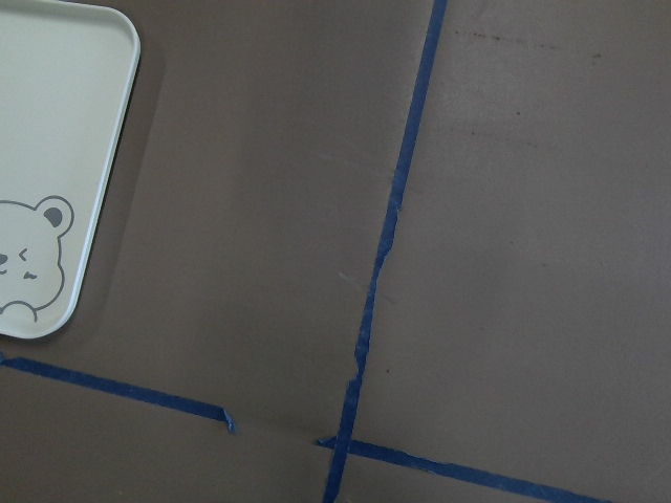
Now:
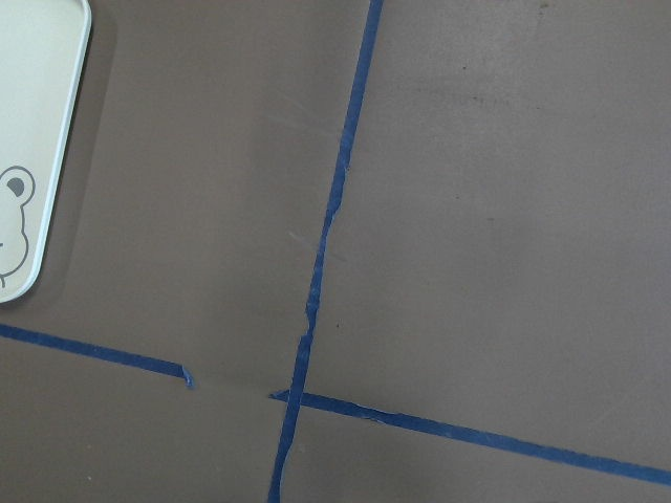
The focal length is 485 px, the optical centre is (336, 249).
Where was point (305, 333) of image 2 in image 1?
[354, 378]
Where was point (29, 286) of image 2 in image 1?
[64, 322]
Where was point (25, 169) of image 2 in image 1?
[64, 199]
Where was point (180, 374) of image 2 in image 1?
[222, 418]
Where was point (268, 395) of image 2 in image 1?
[315, 442]
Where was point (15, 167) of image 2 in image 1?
[53, 196]
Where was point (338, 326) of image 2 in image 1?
[388, 371]
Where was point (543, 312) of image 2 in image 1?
[598, 362]
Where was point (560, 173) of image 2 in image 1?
[614, 221]
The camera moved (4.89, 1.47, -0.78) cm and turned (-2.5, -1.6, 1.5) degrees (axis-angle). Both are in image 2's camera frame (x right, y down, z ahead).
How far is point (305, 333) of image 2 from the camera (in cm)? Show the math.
Match in image 1: (354, 378)
Lens distortion: small
With the camera's turn undone = (354, 378) rotated by (2.5, 1.6, -1.5) degrees = (370, 355)
Disparity in x = 370 - 305 = 65 px
Pixels from centre = 370 - 336 = 34 px
Depth = (focal length * move right - pixels from centre * move ahead) / disparity = (485 * 4.89 - 34 * (-0.78)) / 65 = (2371.65 - (-26.52)) / 65 = 2398.17 / 65 = 36.9 cm
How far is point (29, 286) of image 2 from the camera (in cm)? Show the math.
Match in image 1: (64, 322)
Lens distortion: small
With the camera's turn undone = (64, 322) rotated by (2.5, 1.6, -1.5) degrees = (85, 306)
Disparity in x = 85 - 29 = 56 px
Pixels from centre = 85 - 336 = -251 px
Depth = (focal length * move right - pixels from centre * move ahead) / disparity = (485 * 4.89 - (-251) * (-0.78)) / 56 = (2371.65 - 195.78) / 56 = 2175.87 / 56 = 38.9 cm
